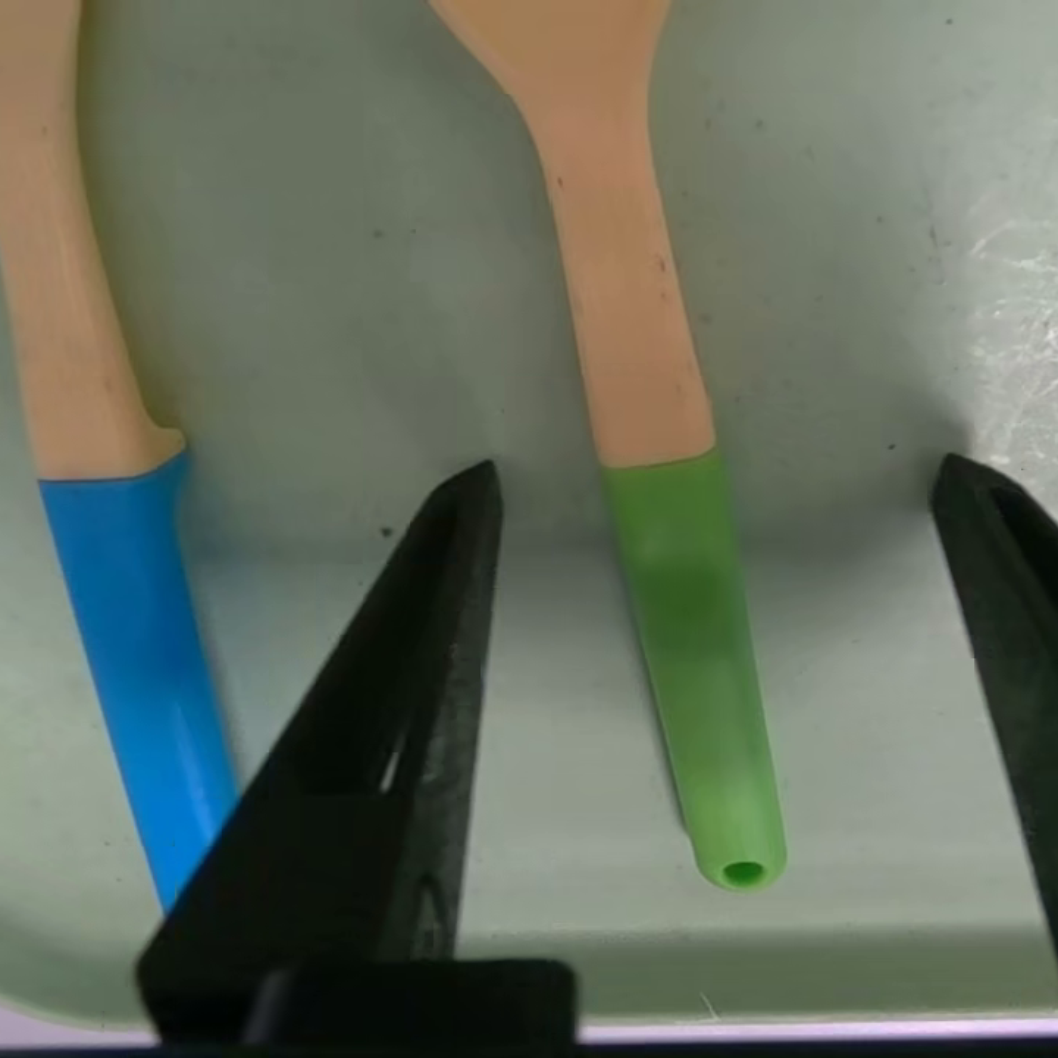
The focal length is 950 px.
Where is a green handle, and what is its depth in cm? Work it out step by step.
Location: (689, 661)
Opposite edges: (650, 685), (756, 664)
Size in the image = √((756 - 650)² + (685 - 664)²) = 108 px
True size ≈ 1.4 cm
Distance from the camera = focal length · true size / size in the image = 950 · 1.4 / 108 = 12.3 cm
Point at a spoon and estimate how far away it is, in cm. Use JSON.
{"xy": [122, 631], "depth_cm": 11.4}
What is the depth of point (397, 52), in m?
0.10
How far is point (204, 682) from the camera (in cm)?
12.1
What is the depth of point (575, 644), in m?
0.13
